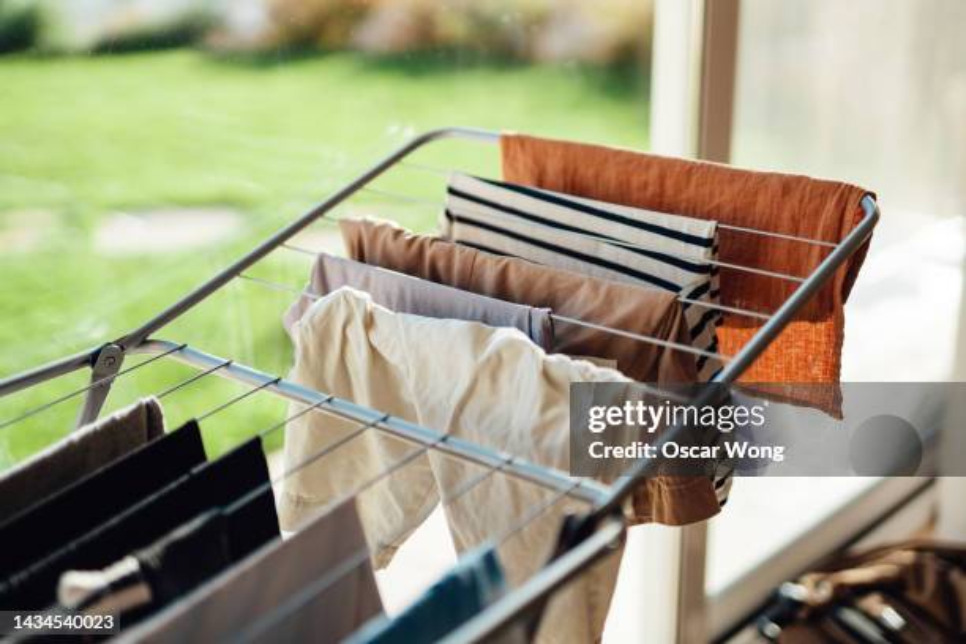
[INFO] the light grey fabric near [420, 297] depth from viewpoint: 2.2 metres
[INFO] distance camera to the striped black and white cloth near [595, 243]: 2.2 metres
[INFO] camera range to the folding rack hinge: 2.1 metres
[INFO] estimated 3D distance, the brown cloth near [741, 248] to the light grey fabric near [420, 297]: 0.4 metres
[INFO] est. distance the metal rack bar near [374, 415] to the spot at [831, 308]: 0.6 metres
[INFO] nearer of the spot at [587, 62] and the brown cloth near [741, 248]: the brown cloth near [741, 248]
[INFO] lens-to-spot at [831, 308] distance: 2.2 metres
